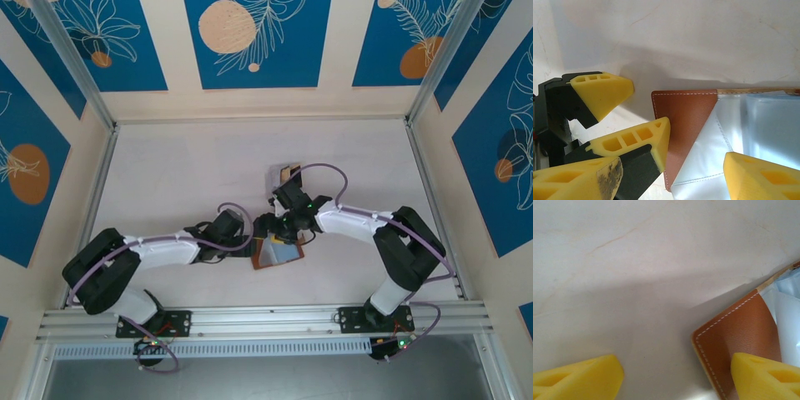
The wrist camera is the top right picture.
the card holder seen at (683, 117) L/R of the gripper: right
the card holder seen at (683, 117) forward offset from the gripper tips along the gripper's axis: 46 millimeters
